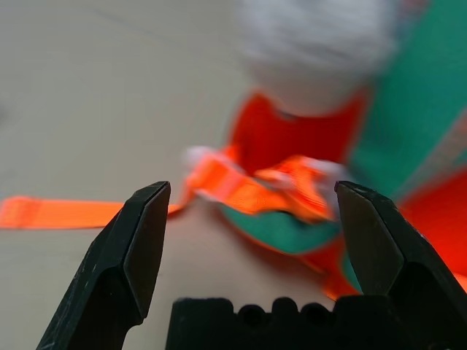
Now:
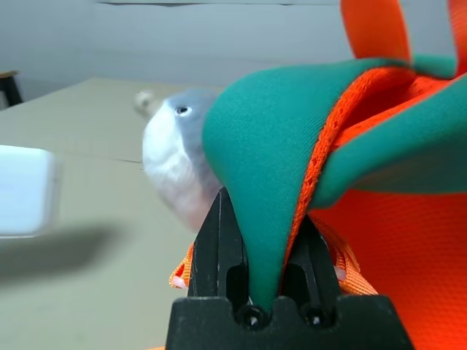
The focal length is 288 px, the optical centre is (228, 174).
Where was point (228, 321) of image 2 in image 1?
on the gripper
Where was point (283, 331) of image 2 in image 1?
on the gripper
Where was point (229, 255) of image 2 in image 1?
moved
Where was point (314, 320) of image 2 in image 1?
on the gripper
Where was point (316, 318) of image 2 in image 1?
on the gripper
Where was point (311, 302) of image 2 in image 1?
on the gripper
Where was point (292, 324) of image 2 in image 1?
on the gripper
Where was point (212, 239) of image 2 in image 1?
on the gripper
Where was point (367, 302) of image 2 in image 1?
on the gripper
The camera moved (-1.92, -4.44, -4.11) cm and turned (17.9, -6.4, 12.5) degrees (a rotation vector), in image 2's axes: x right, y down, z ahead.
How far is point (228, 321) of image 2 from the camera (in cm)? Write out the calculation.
Same point in image 1: it moves with the camera, so can't triangulate
Depth by eye ~ 6.2 cm
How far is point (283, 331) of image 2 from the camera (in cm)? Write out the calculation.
Same point in image 1: it moves with the camera, so can't triangulate
Depth by eye ~ 6.1 cm
